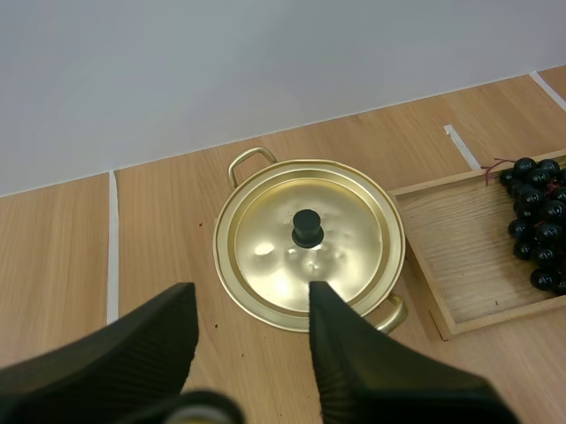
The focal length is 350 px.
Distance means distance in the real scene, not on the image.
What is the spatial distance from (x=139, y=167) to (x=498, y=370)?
462 millimetres

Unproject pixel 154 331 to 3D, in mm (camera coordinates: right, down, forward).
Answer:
(-35, 31, 88)

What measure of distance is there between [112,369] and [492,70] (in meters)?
0.565

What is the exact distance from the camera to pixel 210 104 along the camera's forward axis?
15.96 inches

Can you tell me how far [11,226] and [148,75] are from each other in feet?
0.861

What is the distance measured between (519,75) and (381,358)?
1.913 feet

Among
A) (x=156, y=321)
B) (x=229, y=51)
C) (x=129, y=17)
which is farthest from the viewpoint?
(x=229, y=51)

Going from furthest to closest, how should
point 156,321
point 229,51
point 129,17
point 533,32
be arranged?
point 533,32 > point 229,51 > point 129,17 > point 156,321

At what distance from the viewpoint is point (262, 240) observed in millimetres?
309

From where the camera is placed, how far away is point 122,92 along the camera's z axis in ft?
1.189

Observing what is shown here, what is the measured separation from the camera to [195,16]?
316mm

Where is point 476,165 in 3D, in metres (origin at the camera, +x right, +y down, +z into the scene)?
(0.231, -0.056, 0.422)

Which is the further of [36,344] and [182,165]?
[182,165]

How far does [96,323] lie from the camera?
35.3cm

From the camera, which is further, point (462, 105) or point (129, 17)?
point (462, 105)

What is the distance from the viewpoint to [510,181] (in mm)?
372

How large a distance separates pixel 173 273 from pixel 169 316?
295 mm

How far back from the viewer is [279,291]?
0.940ft

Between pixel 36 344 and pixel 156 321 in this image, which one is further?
pixel 36 344

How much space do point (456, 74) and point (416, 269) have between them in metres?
0.291

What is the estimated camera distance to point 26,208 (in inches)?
17.09

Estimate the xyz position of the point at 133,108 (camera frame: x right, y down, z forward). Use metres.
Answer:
(-0.174, -0.116, 0.383)

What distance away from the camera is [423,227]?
1.228ft
